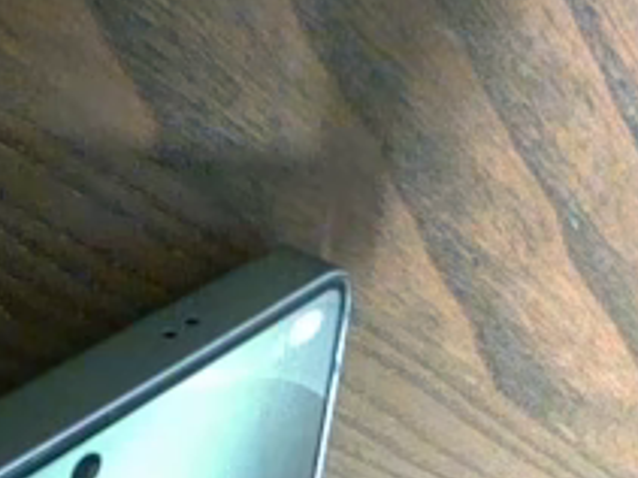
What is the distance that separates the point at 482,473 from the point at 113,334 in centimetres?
8.4

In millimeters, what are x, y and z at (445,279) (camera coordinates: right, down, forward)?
(16, 6, 136)

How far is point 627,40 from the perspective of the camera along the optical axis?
13.7cm

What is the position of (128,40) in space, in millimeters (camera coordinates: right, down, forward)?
(-17, -18, 89)

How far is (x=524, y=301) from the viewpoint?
150 millimetres

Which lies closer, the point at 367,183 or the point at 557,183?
the point at 367,183

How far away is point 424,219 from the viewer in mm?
127

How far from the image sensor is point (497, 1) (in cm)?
11.8

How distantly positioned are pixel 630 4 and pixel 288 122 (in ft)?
0.17

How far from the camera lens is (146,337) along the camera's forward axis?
0.320 feet

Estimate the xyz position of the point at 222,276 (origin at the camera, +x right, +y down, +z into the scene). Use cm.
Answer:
(-1.1, 0.4, 10.9)

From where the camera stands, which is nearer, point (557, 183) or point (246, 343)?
point (246, 343)

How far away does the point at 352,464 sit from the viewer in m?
0.14

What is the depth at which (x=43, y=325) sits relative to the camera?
0.10 metres

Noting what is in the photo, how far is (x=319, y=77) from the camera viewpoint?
106 millimetres

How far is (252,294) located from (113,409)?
0.90 inches

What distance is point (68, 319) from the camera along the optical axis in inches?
3.85

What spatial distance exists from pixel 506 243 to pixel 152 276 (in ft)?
0.19

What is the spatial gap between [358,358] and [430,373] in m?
0.02
